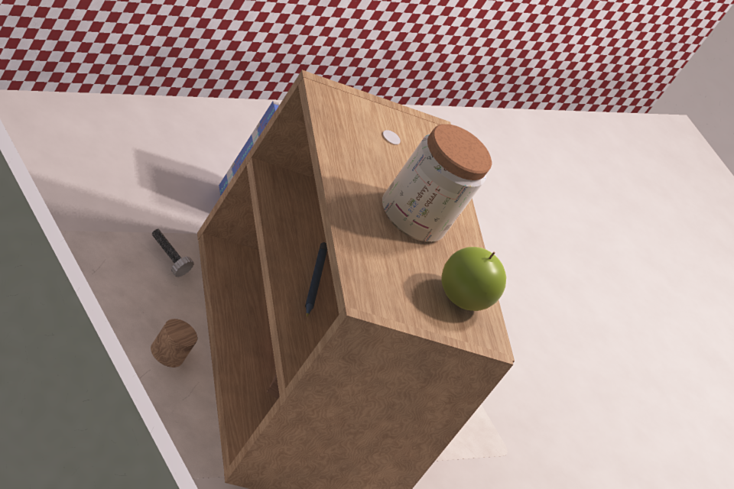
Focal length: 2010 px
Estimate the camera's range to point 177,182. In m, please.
approximately 2.65 metres
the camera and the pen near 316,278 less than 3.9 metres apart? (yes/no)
yes
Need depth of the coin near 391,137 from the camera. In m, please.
approximately 2.43 metres
